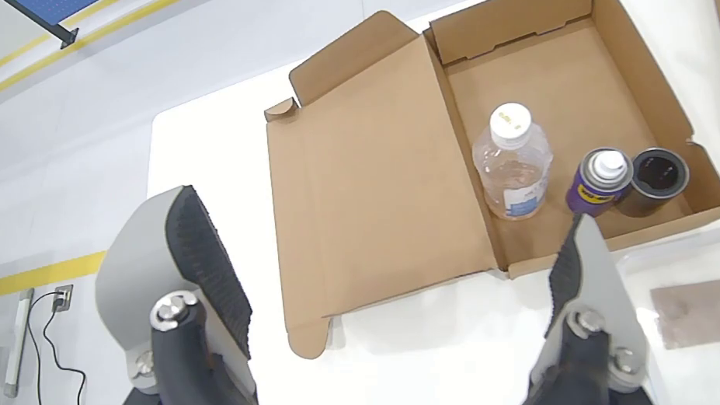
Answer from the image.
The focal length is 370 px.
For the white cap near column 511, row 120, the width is 3 cm.
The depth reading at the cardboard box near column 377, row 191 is 45 cm.
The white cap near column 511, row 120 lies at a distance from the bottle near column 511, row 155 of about 3 cm.
